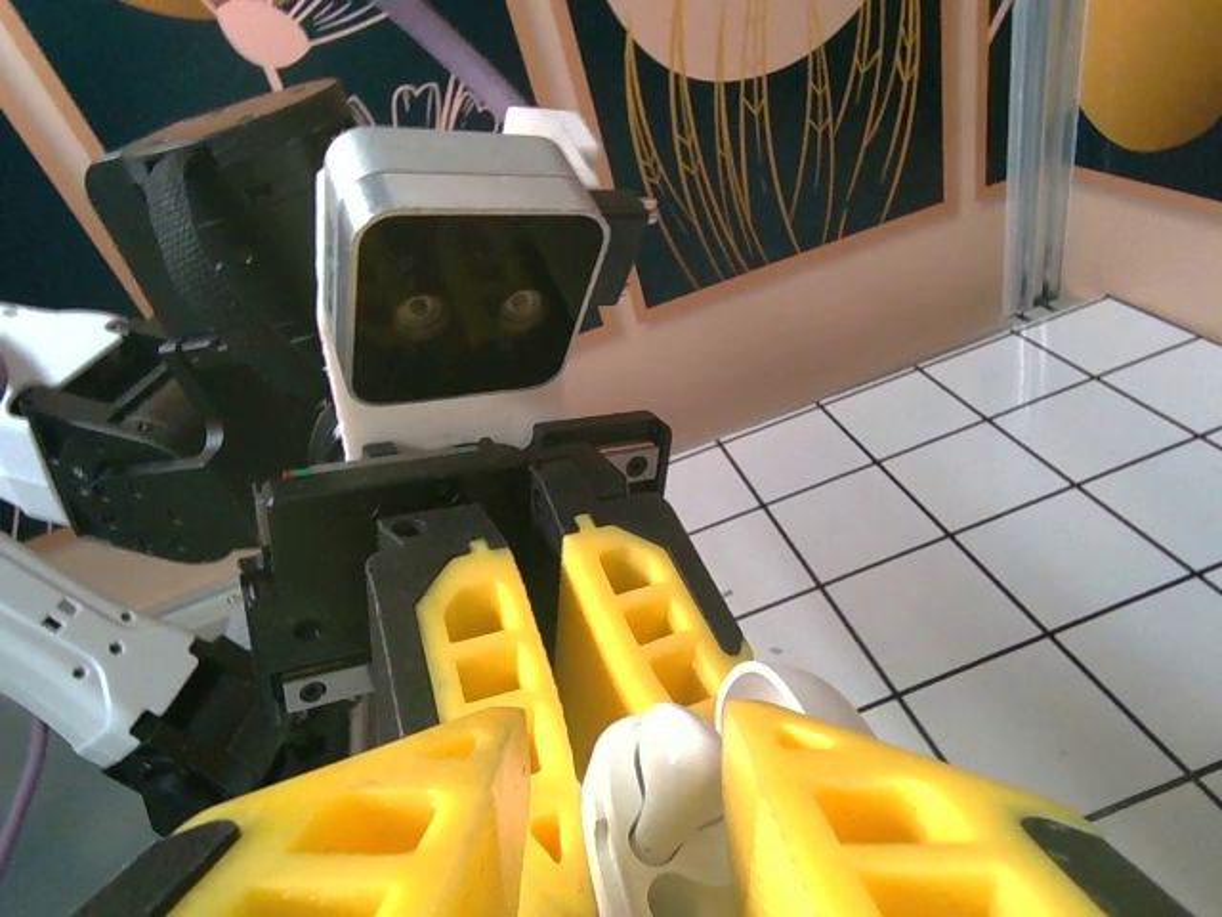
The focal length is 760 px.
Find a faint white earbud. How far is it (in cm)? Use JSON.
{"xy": [676, 744], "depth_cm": 9.4}
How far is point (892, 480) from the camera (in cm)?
59.4
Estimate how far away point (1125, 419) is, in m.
0.576
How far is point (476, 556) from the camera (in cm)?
13.5
